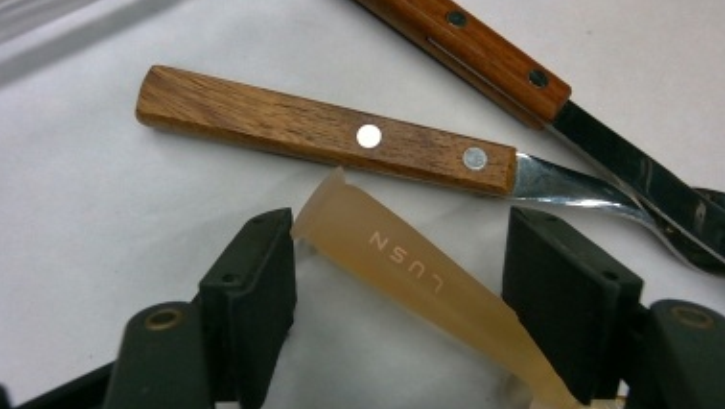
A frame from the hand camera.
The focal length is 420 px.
[request] Trimming the picture strip by strip from its bottom, does the tan wooden handle at <202, 106> survive longer than the cream plastic utensil handle at <346, 223>?
[reply] yes
[request] If you counted objects on each side of the photo's vertical midline, which side's count, right or left, would include the tan wooden handle at <202, 106>?
[reply] left
[request] A cursor meant for the cream plastic utensil handle at <346, 223> was placed on the tan wooden handle at <202, 106> by mistake. Which direction, as seen in this photo, corrects it: right or left?
[reply] right
